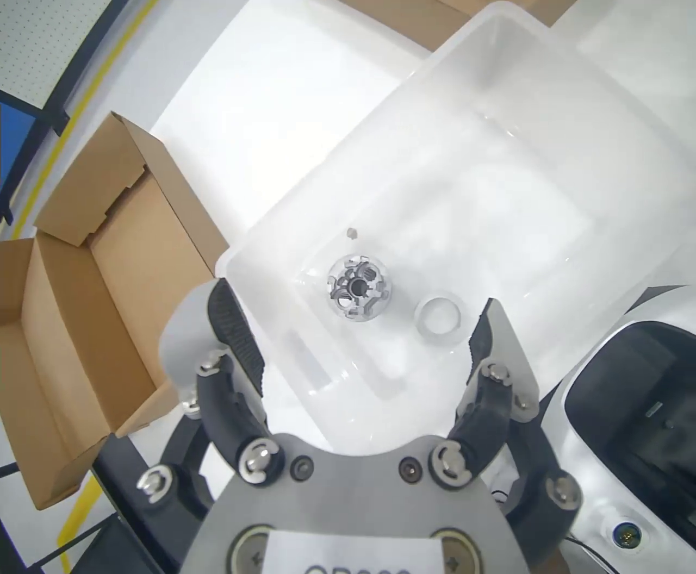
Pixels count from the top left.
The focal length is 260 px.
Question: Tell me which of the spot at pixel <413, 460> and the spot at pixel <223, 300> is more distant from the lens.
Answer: The spot at pixel <223, 300>

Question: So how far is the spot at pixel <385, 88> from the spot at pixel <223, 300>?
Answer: 0.284 metres

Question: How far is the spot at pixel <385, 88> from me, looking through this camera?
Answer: 0.264 metres

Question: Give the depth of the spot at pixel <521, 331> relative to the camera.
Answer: 0.230 metres

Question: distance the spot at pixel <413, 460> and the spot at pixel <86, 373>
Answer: 0.400 metres

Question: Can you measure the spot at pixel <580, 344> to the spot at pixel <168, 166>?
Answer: 0.479 metres

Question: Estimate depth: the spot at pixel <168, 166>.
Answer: 0.312 metres

